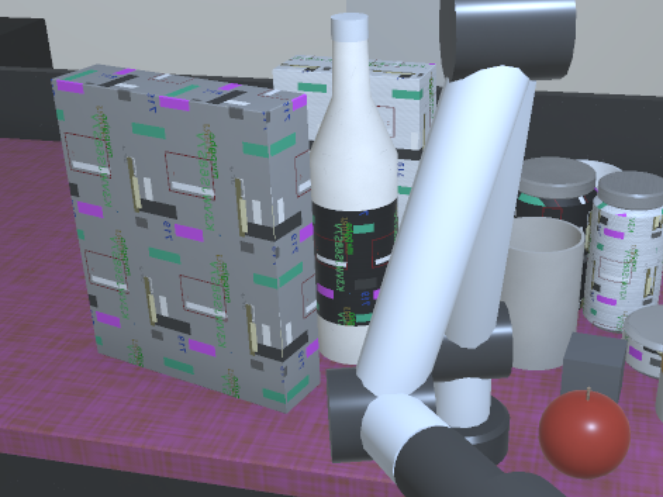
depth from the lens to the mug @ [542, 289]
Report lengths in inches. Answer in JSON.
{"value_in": 32.2}
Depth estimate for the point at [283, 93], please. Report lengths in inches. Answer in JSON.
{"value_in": 29.1}
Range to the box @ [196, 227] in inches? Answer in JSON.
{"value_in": 30.6}
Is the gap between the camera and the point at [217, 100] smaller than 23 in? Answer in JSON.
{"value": false}
